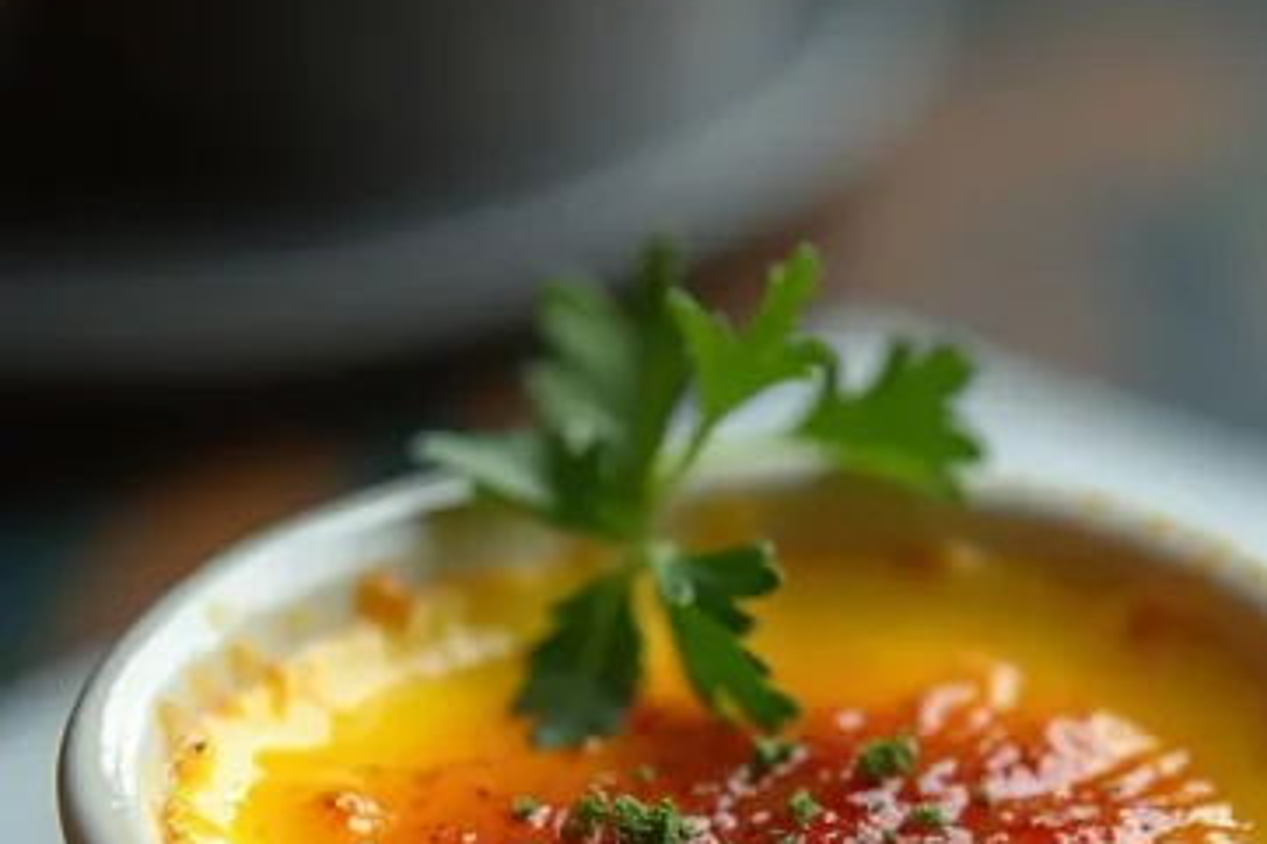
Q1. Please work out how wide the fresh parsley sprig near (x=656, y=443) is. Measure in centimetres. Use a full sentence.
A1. The estimated width of the fresh parsley sprig near (x=656, y=443) is 3.9 cm.

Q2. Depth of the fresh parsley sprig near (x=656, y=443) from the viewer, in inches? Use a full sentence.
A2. In camera coordinates, the fresh parsley sprig near (x=656, y=443) has a depth of 13.4 in.

